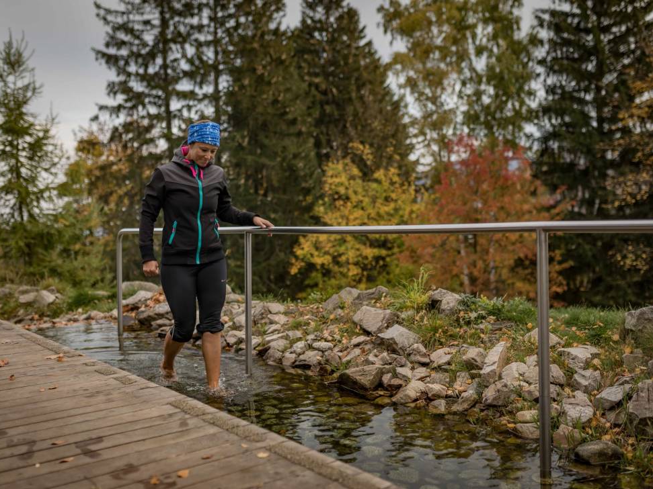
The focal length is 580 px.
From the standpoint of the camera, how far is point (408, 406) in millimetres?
4122

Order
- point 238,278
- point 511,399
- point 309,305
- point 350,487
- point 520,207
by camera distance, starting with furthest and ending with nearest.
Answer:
point 238,278 > point 520,207 > point 309,305 > point 511,399 > point 350,487

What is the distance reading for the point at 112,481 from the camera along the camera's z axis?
202 cm

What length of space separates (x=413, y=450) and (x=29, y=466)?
198 centimetres

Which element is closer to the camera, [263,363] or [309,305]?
[263,363]

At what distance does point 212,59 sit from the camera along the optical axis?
2051cm

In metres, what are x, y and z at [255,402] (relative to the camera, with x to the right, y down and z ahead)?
(-0.51, 1.15, 4.22)

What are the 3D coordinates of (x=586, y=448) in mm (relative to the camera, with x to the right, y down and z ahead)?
(1376, 1083, 3114)

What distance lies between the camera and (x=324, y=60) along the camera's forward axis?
23407 mm

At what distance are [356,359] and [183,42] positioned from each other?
1815 cm

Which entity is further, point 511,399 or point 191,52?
point 191,52

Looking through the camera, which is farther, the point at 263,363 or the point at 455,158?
the point at 455,158

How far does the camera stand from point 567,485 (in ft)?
9.20

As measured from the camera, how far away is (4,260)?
1315 centimetres

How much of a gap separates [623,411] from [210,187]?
2.91 m

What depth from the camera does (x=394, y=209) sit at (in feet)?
61.4

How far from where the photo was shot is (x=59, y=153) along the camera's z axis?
1280 cm

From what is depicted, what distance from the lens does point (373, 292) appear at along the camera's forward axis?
6.55 meters

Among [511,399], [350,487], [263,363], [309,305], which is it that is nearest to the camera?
[350,487]

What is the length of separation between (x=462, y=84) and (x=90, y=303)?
17749 mm

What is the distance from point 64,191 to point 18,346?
9032 mm

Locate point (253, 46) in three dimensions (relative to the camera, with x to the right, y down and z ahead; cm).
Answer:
(-251, -684, 2012)

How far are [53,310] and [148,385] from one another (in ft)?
22.0
